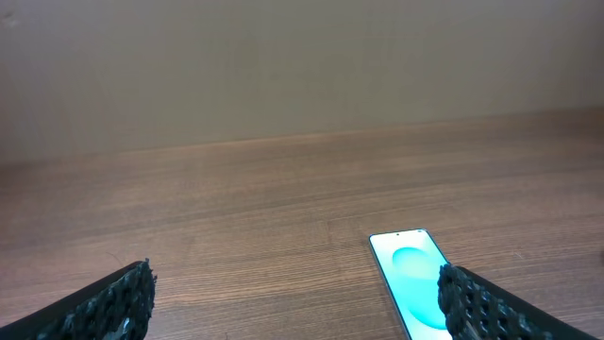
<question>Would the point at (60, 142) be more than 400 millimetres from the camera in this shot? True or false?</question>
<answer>True</answer>
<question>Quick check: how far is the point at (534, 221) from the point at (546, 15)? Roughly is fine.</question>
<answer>457 millimetres</answer>
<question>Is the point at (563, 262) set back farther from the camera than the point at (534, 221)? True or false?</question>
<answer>False</answer>
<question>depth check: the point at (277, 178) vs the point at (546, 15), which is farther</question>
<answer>The point at (546, 15)</answer>
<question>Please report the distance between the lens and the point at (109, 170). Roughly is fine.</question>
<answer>535 millimetres</answer>
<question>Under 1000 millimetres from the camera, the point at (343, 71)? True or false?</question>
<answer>True</answer>
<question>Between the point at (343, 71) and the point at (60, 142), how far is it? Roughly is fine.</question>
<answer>538 millimetres</answer>
